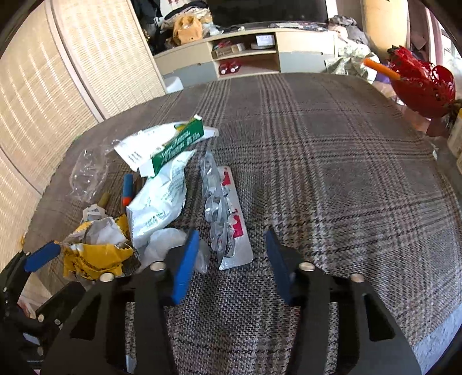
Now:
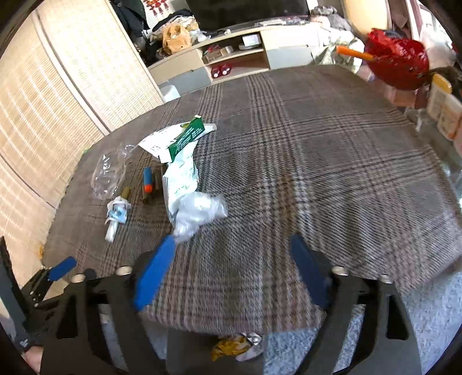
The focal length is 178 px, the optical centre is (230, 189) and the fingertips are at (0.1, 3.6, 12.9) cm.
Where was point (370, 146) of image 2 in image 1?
[398, 182]
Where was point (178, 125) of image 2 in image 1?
[172, 125]
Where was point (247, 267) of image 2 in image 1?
[241, 327]
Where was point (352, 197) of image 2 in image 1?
[376, 250]
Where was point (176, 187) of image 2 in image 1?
[149, 214]
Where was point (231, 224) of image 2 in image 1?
[225, 271]
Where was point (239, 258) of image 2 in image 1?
[232, 316]
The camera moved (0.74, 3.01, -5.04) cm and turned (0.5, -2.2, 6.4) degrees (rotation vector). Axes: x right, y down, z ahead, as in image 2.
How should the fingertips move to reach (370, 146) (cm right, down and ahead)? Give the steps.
In image 1: (398, 182)
Lens distortion: too large to triangulate
Depth ≈ 17.7 cm
Right of the camera ≈ 18.7 cm
Down from the camera ≈ -5.8 cm
Offset = (right, down, depth) - fingertips = (18.7, -5.8, 17.7) - (0.1, 3.6, 12.9) = (18.6, -9.4, 4.8) cm
If I closed now, would that point be between the fingertips? no
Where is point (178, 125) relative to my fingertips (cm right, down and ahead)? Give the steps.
In image 1: (172, 125)
Lens distortion: small
Without the rotation = (172, 125) rotated by (-0.5, 2.2, -6.4) degrees = (173, 134)
Parallax in y = 134 - 125 = 9 px, too small to triangulate
Depth ≈ 25.2 cm
Right of the camera ≈ -7.9 cm
Down from the camera ≈ -9.8 cm
Offset = (right, down, depth) - fingertips = (-7.9, -9.8, 25.2) - (0.1, 3.6, 12.9) = (-8.0, -13.4, 12.3) cm
If I closed now, would that point be between the fingertips? no
